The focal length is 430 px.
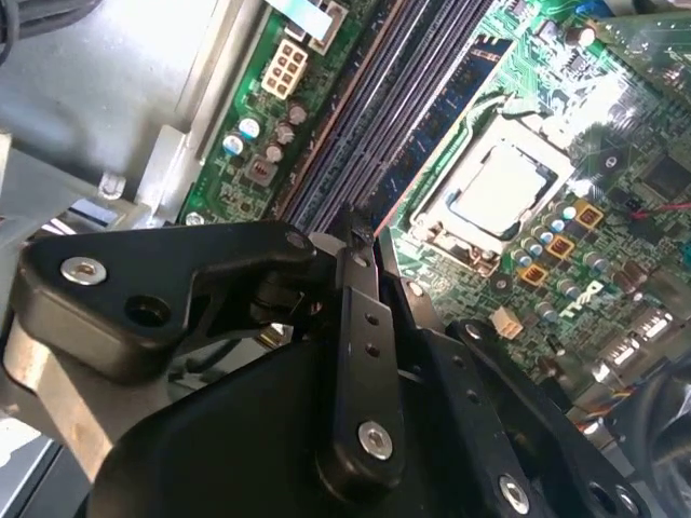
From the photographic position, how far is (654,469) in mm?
175

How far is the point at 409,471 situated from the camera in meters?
0.07

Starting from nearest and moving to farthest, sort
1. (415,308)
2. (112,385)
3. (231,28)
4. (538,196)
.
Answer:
1. (112,385)
2. (415,308)
3. (231,28)
4. (538,196)

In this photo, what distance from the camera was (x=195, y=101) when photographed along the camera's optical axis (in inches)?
7.28

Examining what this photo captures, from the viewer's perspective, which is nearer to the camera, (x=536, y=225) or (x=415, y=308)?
(x=415, y=308)

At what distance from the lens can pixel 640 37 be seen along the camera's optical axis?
0.457 ft

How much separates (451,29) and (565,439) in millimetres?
142

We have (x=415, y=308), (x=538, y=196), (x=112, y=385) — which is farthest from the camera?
(x=538, y=196)

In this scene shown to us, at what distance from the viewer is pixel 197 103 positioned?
18.5 centimetres

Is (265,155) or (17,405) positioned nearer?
(17,405)

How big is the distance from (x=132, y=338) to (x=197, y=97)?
0.15 m

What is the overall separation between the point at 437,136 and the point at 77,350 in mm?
126

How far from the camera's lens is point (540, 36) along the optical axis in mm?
164

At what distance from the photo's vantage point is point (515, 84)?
0.17 m

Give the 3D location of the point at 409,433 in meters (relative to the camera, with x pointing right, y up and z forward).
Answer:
(0.012, -0.031, 0.076)

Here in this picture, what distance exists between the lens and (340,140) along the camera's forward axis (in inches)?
6.83

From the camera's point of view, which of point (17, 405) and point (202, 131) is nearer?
point (17, 405)

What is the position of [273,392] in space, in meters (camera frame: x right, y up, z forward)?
(-0.012, -0.023, 0.072)

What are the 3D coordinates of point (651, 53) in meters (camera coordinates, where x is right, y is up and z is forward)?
(0.105, 0.070, 0.145)

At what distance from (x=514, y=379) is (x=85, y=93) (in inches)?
7.85

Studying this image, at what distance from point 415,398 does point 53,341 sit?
2.52 inches

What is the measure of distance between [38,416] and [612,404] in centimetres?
23.3

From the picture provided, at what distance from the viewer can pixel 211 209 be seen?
194 mm
